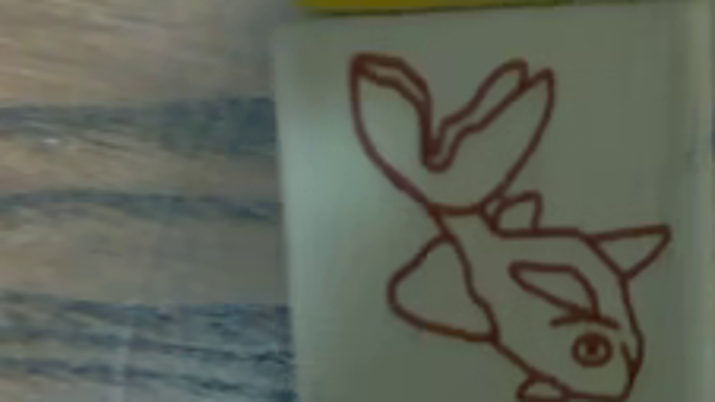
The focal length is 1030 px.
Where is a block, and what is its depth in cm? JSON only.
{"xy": [495, 131], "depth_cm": 6.9}
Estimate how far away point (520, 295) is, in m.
0.071
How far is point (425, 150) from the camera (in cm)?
7.0
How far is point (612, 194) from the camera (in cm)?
6.9
